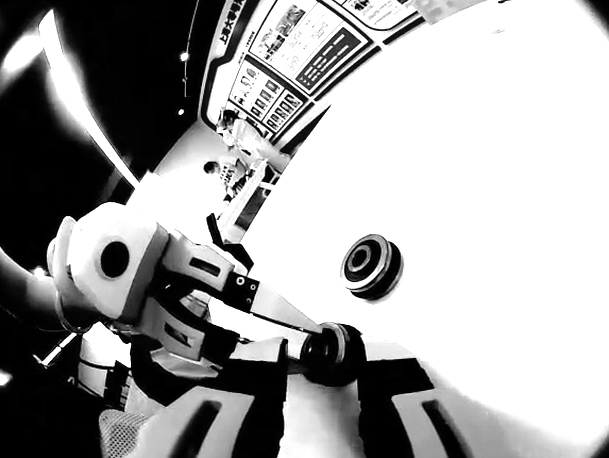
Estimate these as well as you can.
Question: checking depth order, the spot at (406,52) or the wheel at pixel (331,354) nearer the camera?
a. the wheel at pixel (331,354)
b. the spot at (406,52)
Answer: a

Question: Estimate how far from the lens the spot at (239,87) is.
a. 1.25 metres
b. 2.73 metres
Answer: b

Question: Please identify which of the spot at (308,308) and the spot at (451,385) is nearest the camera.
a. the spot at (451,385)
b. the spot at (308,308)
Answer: a

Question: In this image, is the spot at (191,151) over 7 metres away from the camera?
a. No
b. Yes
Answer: a

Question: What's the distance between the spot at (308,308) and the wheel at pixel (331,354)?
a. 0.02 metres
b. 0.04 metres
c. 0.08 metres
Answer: c

